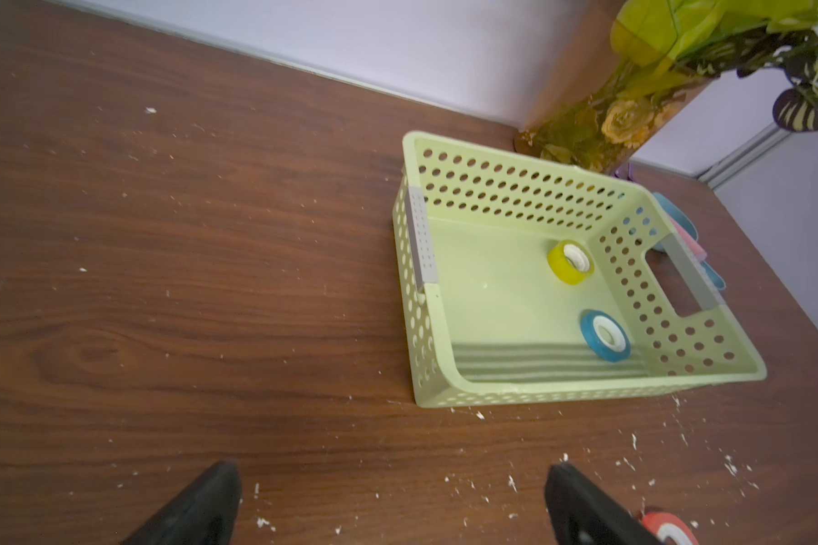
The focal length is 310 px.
(1) Work out how much the end effector should move sideways and vertically to point at the light green perforated plastic basket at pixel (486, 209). Give it in cm.
Solution: 10.6 right, then 0.7 up
(2) Should you shift left or right to be lined up with the yellow roll?
Solution: right
(3) how far till the fingertips are even with the yellow roll
Give it in cm. Number only.
Solution: 29.1
(4) How far does the TCP still need to travel forward to reach the level of the light green perforated plastic basket? Give it in cm. Number only.
Solution: 29.1
